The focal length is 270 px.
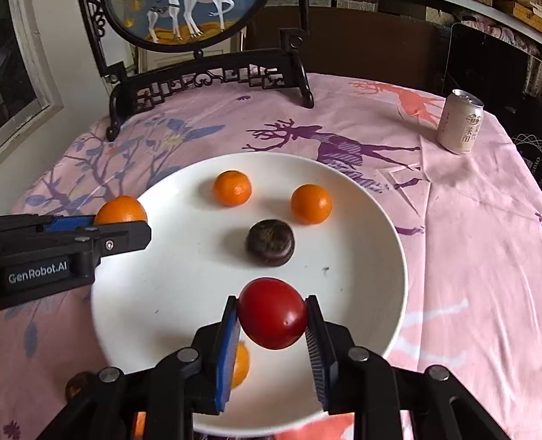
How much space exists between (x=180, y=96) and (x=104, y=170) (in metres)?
0.238

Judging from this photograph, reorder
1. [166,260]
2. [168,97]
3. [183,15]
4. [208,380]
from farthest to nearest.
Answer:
[168,97] → [183,15] → [166,260] → [208,380]

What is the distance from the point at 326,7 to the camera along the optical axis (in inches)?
31.64

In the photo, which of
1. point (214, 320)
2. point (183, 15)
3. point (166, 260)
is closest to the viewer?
point (214, 320)

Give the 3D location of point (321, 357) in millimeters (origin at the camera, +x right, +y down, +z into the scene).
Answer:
(15, 42, 73)

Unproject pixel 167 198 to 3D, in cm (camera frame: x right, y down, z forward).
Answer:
(-10.6, -2.3, 26.3)

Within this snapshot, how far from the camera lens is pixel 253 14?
37.1 cm

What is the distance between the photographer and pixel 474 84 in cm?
72.1

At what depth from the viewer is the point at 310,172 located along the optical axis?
0.265 m

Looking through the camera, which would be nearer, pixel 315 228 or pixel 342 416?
pixel 342 416

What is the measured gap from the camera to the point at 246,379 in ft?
0.531

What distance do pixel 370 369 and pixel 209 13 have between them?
51.5 cm

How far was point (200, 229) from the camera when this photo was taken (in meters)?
0.254

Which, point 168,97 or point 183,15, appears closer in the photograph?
point 183,15

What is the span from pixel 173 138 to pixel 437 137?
411mm

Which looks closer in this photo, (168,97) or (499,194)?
(499,194)

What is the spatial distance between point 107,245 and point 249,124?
31.7 centimetres

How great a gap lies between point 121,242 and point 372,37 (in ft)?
3.631

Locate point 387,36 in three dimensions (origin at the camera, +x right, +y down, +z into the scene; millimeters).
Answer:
(443, -716, 789)

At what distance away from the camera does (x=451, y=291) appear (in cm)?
19.2

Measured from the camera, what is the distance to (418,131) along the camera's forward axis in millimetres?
368

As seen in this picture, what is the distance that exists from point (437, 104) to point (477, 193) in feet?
0.981

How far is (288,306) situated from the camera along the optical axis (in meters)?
0.103
